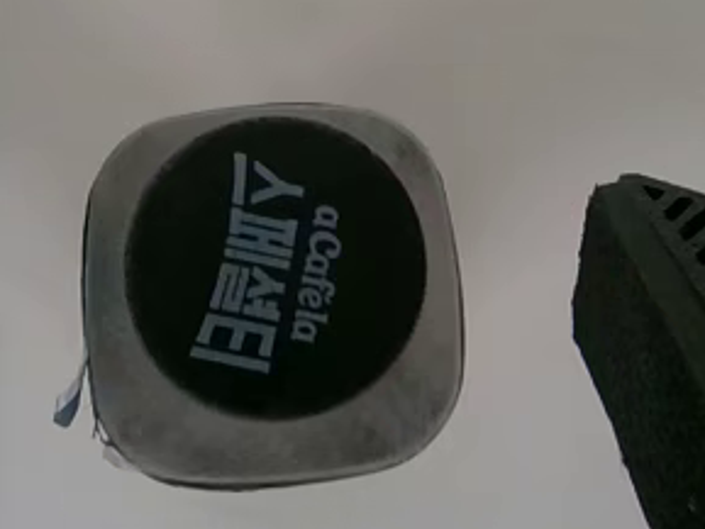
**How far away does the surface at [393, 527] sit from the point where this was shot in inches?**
11.0 in.

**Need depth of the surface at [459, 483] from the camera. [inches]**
11.1 in.

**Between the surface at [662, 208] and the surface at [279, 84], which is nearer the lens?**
The surface at [662, 208].

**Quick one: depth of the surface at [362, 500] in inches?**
11.0 in.

